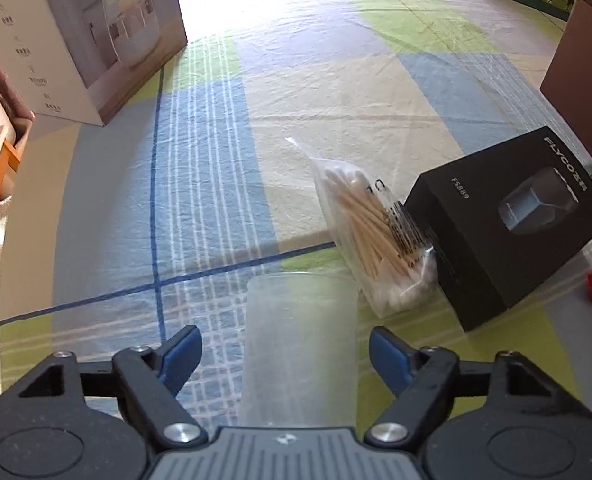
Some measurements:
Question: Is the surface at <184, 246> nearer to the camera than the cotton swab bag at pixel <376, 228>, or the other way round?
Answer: The cotton swab bag at pixel <376, 228>

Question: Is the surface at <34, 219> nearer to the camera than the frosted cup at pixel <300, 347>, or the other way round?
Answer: The frosted cup at pixel <300, 347>

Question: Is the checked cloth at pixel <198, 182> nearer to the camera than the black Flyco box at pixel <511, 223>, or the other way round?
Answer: The black Flyco box

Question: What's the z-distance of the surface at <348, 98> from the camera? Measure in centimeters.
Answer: Roughly 25.0 centimeters

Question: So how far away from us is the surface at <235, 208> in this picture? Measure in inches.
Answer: Roughly 8.0 inches

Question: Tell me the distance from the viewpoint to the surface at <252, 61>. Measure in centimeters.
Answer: Roughly 27.7 centimeters

